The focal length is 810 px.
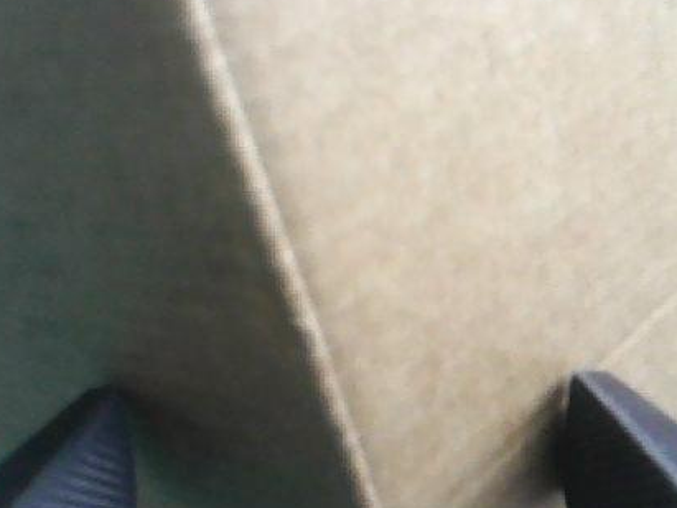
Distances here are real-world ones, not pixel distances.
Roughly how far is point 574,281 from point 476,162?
3.1cm

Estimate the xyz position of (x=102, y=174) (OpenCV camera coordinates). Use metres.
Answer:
(-0.027, -0.009, 0.095)

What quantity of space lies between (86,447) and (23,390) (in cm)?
5.6

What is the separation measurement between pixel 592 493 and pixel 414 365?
0.03 metres

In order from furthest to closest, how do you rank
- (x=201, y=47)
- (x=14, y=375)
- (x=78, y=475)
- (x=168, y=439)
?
(x=14, y=375)
(x=168, y=439)
(x=78, y=475)
(x=201, y=47)

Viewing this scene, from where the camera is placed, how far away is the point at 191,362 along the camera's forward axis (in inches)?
4.13

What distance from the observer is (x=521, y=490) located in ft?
0.40

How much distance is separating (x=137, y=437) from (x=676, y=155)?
10.1 cm

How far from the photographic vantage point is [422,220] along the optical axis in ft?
0.32

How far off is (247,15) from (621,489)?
7.0 cm

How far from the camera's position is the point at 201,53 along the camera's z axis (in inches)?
2.96

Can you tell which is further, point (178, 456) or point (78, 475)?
point (178, 456)

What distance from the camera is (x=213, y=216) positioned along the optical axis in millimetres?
86

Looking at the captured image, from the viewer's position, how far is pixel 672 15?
5.33 inches

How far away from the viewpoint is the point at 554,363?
0.12 meters

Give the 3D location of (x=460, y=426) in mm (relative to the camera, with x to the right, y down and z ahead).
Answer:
(16, 23, 108)

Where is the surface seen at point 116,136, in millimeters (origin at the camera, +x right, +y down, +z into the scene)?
(-24, -13, 89)

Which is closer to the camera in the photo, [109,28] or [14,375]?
[109,28]

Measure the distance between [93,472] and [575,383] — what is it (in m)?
0.07

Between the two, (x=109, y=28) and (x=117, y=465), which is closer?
(x=109, y=28)

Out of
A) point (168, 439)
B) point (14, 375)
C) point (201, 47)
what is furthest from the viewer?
point (14, 375)

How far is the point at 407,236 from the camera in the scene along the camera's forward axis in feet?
0.31

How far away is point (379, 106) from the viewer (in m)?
0.09
